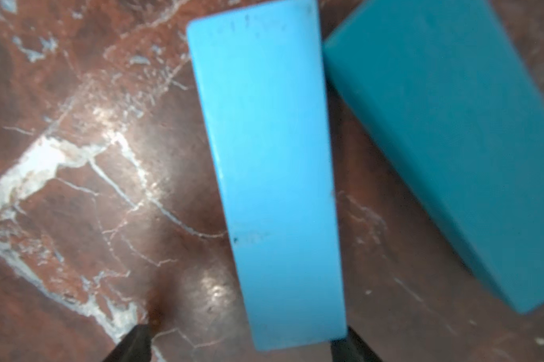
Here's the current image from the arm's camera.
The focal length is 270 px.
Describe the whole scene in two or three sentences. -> A light-blue rectangular block lies near the middle of a reddish-brown, marble-like surface with pale veins. A darker teal block sits to its right, partly cut off by the edge of the photo. The dark tips of a gripper show at the bottom edge.
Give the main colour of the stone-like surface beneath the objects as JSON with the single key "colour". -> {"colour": "reddish brown"}
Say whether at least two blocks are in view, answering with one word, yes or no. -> Yes
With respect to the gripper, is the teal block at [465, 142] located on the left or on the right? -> right
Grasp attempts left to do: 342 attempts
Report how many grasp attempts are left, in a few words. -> 342 attempts left
